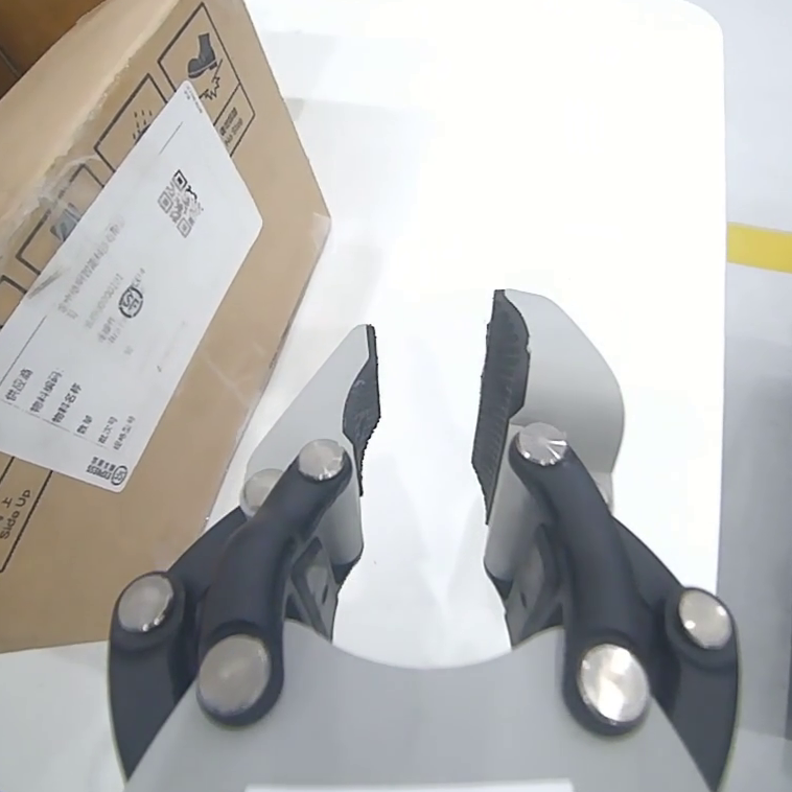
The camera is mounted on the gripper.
the white label at (84, 368) longest visible dimension - 133 mm
the box at (79, 284) distance from lens - 154 mm
the white label at (84, 368) distance from viewpoint - 162 mm
